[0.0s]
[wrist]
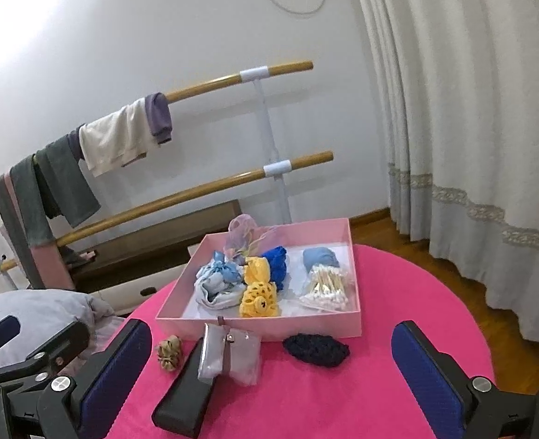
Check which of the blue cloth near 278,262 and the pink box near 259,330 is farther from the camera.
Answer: the blue cloth
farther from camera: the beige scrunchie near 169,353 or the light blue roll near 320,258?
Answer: the light blue roll
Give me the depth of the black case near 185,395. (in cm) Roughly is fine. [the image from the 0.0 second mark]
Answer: 27 centimeters
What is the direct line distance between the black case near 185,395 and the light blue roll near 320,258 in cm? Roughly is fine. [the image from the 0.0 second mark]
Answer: 28 centimeters
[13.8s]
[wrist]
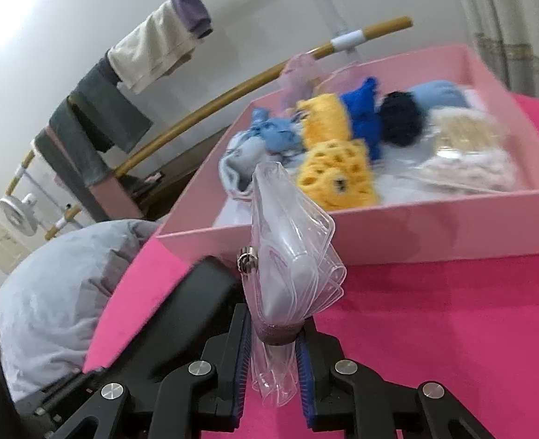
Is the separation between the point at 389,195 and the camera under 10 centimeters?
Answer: no
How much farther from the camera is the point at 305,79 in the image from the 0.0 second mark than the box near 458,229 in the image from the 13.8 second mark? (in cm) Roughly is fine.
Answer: 142 centimeters
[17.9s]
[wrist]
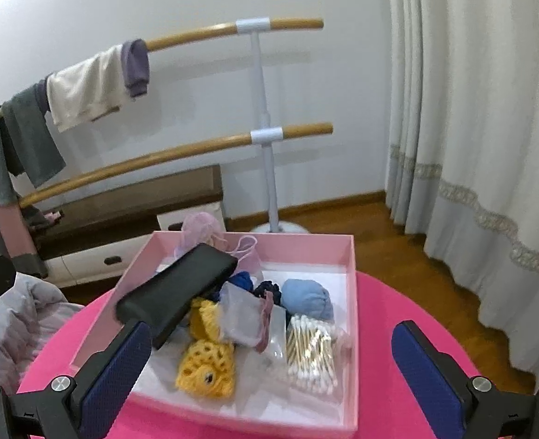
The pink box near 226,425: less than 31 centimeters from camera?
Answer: yes
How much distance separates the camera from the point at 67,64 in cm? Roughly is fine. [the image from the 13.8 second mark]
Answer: 115 centimeters
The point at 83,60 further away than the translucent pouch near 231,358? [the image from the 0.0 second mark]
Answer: yes
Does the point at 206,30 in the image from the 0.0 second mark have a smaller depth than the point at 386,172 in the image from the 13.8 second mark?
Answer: no
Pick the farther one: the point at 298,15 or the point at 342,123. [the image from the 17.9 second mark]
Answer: the point at 342,123
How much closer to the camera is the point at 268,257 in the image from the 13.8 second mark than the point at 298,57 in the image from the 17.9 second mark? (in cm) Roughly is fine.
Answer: 122 centimeters
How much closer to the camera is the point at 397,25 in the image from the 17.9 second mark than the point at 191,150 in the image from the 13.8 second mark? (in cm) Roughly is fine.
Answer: 49 centimeters
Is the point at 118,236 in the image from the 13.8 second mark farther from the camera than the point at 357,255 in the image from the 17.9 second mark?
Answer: no
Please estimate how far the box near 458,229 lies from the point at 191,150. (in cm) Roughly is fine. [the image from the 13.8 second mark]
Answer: 158 centimeters
